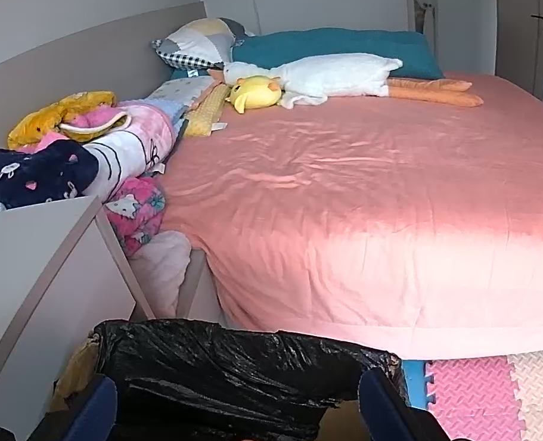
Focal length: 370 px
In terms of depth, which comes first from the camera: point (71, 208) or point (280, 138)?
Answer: point (71, 208)
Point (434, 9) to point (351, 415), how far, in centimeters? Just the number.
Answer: 410.8
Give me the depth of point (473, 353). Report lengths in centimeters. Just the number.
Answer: 86.3
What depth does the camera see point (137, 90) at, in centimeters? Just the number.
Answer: 146.2
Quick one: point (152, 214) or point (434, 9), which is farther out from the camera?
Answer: point (434, 9)
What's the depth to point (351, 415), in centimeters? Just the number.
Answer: 33.9
